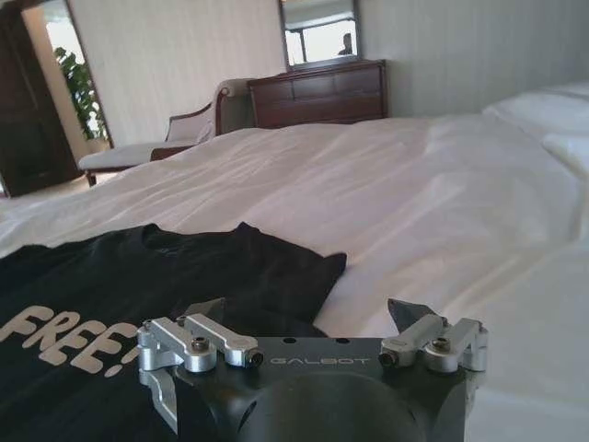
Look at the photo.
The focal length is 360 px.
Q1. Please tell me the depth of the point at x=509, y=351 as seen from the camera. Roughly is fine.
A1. Close to 10 in.

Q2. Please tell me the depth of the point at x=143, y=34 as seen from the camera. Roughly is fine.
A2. Close to 145 in.

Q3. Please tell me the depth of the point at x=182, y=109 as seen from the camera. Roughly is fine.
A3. Close to 152 in.

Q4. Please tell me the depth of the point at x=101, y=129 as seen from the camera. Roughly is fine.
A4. Close to 187 in.

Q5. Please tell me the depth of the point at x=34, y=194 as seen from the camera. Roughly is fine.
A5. Close to 160 in.

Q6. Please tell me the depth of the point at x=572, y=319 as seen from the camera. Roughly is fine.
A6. Close to 10 in.

